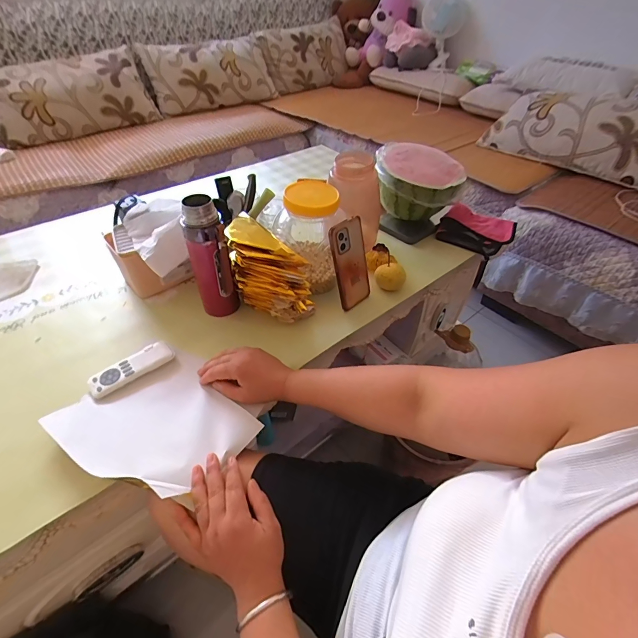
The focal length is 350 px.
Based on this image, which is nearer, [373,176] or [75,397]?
[75,397]

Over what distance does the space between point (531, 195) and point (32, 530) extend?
4.773 feet

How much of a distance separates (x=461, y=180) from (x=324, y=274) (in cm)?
40.4

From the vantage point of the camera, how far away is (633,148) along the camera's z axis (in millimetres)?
1182

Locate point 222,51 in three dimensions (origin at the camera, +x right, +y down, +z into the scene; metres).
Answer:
(-0.476, -1.318, 1.724)

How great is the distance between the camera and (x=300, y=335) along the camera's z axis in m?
0.63

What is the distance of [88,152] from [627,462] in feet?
5.97

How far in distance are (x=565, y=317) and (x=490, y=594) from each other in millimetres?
1139

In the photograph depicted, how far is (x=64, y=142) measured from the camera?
57.27 inches

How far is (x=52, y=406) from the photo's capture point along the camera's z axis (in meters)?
0.53

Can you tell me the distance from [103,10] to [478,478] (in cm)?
230.8

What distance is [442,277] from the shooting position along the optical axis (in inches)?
29.41

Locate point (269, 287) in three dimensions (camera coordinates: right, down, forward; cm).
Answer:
(-8.2, -5.2, 58.2)

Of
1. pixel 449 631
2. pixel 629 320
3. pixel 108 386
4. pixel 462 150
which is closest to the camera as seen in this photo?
pixel 449 631

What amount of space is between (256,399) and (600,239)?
1072 mm

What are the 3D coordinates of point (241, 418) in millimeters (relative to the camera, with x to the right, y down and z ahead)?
(-111, 142, 502)

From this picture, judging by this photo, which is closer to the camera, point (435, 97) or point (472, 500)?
point (472, 500)

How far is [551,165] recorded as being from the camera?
1331mm

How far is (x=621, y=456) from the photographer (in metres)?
0.22

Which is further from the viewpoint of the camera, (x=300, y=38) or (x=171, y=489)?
(x=300, y=38)

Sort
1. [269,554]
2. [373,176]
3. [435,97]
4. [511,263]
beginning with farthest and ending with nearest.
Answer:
[435,97]
[511,263]
[373,176]
[269,554]

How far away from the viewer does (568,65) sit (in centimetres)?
162.3

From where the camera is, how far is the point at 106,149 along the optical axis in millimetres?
1431
